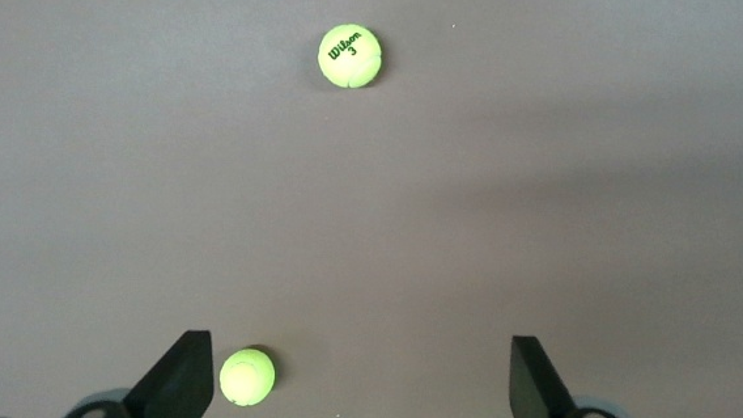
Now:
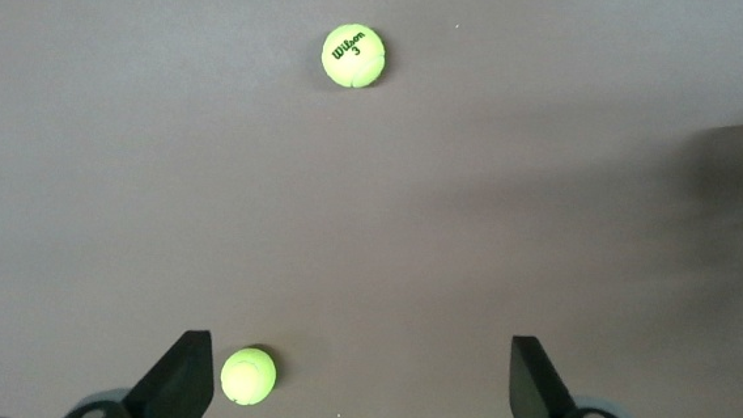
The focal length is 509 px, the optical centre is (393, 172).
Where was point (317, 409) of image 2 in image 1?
[316, 409]
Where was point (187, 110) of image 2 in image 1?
[185, 112]
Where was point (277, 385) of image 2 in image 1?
[277, 386]
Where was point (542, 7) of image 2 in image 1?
[538, 6]
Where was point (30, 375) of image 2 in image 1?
[30, 376]
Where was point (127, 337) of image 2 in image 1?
[126, 338]
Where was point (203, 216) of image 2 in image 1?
[201, 217]
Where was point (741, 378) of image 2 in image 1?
[741, 377]
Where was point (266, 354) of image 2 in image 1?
[265, 355]
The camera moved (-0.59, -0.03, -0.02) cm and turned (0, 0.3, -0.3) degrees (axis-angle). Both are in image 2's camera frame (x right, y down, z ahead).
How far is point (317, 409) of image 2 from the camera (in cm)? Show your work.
Same point in image 1: (316, 409)
Lens distortion: small
Corrected for the turn = (316, 409) rotated by (0, -0.3, 0.3) degrees = (312, 409)
Parallax in x = 312 - 317 = -5 px, too small to triangulate
Depth by eye: about 68.9 cm
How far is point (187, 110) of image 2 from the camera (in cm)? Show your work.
Same point in image 1: (185, 112)
Lens distortion: small
Corrected for the turn = (185, 112) rotated by (0, -0.3, 0.3) degrees = (182, 111)
Parallax in x = 182 - 187 = -5 px, too small to triangulate
Depth by eye: about 61.2 cm
